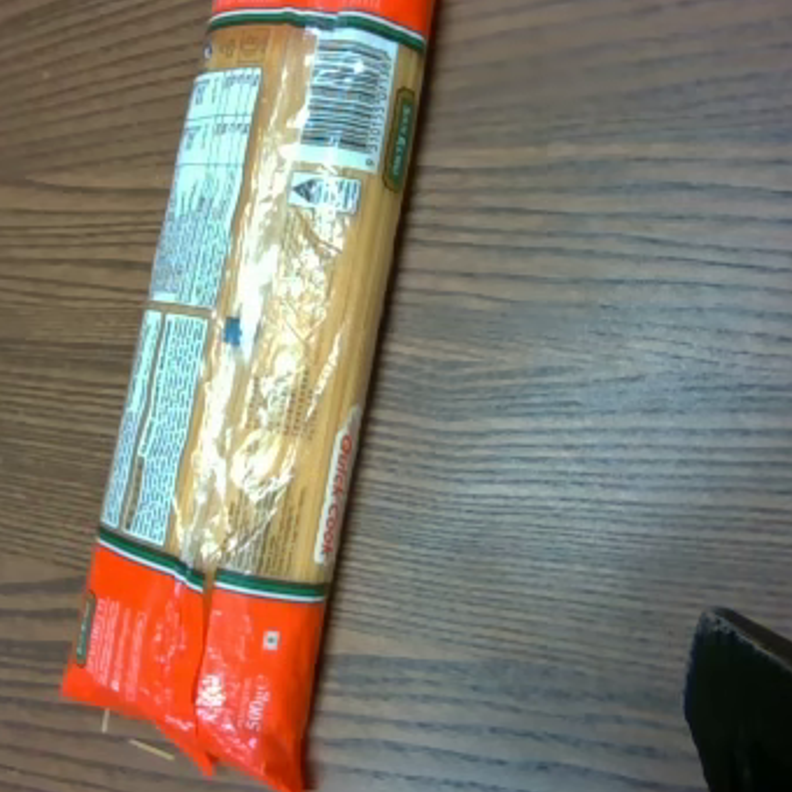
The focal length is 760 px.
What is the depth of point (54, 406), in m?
0.309
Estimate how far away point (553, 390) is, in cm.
23.6
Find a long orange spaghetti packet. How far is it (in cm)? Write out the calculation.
Pixel: (266, 355)
Edge pixels: (141, 338), (370, 376)
Size in the image = √((370 − 141)² + (376 − 338)²) = 232 px
Actual size ≈ 7.9 cm
Distance = focal length × actual size / size in the image = 760 × 7.9 / 232 = 25.9 cm
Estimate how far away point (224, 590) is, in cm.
23.4
